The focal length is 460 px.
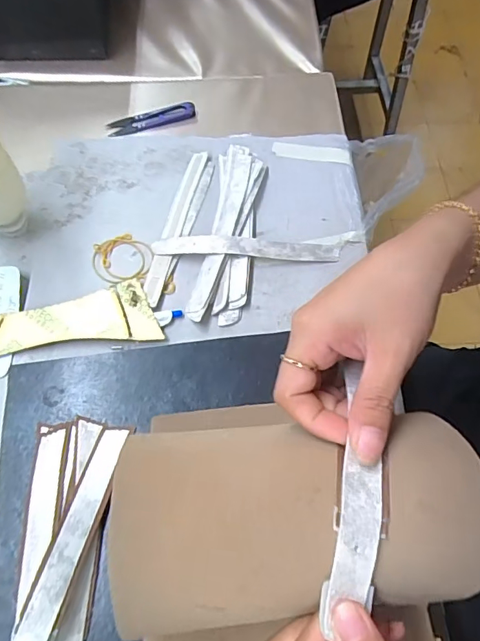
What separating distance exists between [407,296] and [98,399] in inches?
9.85

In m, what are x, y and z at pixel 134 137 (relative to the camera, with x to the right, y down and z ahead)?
(-0.118, -0.204, 0.501)

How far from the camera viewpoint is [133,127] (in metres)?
0.50

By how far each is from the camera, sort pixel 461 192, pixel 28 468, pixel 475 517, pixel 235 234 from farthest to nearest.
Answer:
1. pixel 461 192
2. pixel 235 234
3. pixel 28 468
4. pixel 475 517

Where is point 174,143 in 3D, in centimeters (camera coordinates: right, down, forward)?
(-7.2, -19.6, 49.6)

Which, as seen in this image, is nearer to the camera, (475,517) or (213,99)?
(475,517)

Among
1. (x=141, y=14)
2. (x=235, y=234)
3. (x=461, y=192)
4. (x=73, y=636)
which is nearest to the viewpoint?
(x=73, y=636)

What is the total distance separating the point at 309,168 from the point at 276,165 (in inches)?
1.44

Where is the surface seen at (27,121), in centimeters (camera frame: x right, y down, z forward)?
(-24.3, -22.8, 50.9)

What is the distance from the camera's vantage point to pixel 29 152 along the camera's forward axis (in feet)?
1.60

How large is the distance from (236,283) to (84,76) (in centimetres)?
35.1

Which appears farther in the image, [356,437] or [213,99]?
[213,99]

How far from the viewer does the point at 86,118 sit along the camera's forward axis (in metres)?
0.51

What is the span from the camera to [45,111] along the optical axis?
0.51 m

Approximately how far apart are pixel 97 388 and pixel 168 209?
0.20 meters

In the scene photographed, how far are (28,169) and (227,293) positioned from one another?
0.857 ft

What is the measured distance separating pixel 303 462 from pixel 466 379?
0.27 m

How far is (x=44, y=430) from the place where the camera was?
0.35m

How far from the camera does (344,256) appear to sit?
17.49 inches

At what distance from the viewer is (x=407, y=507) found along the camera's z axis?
222 millimetres

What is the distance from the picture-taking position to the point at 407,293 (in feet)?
0.75

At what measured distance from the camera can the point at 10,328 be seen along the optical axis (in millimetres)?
402
